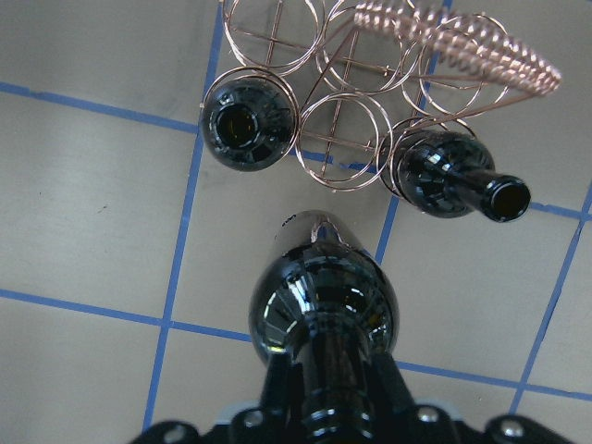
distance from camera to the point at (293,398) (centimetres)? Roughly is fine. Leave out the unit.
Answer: 12
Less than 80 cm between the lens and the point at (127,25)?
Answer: yes
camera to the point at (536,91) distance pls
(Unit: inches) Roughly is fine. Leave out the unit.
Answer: 7
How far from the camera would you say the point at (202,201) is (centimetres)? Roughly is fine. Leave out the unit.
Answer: 50
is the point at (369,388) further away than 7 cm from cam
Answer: yes
